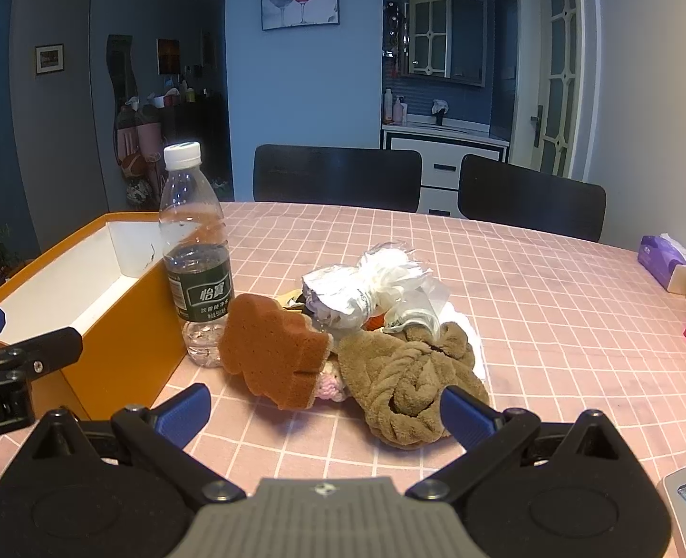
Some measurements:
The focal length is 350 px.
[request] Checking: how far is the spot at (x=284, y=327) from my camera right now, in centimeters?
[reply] 27 cm, roughly.
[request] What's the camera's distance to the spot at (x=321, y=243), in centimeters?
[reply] It's about 62 cm away.
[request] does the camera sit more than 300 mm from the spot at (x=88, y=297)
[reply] Yep.
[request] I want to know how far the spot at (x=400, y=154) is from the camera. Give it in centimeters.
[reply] Around 81 cm.
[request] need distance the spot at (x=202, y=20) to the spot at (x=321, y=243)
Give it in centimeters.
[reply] About 402 cm.
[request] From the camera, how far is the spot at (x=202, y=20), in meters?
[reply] Estimated at 2.99 m.
